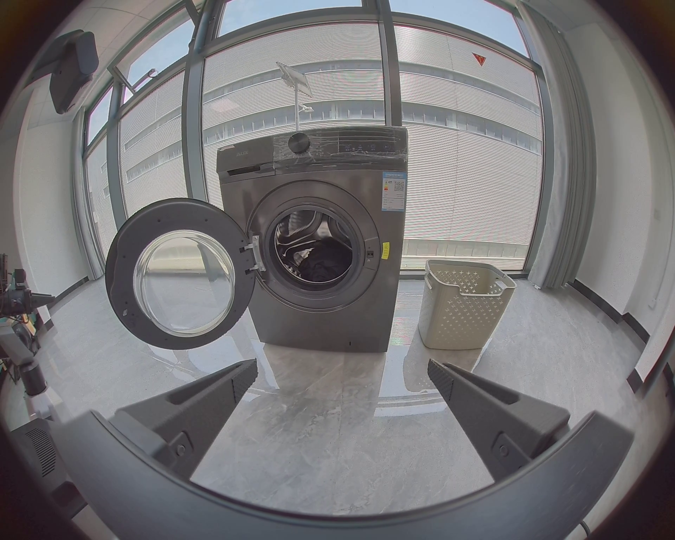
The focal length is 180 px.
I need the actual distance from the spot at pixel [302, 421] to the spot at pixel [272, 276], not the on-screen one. 20.4 in.
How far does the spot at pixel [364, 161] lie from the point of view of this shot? 17.4 in.
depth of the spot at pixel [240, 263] 21.3 in.
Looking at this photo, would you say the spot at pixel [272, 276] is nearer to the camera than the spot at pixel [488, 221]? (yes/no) Yes.
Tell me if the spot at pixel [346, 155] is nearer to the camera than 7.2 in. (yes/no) No.
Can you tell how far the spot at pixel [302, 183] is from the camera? 19.4 in.
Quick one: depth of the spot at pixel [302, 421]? 19.4 in.
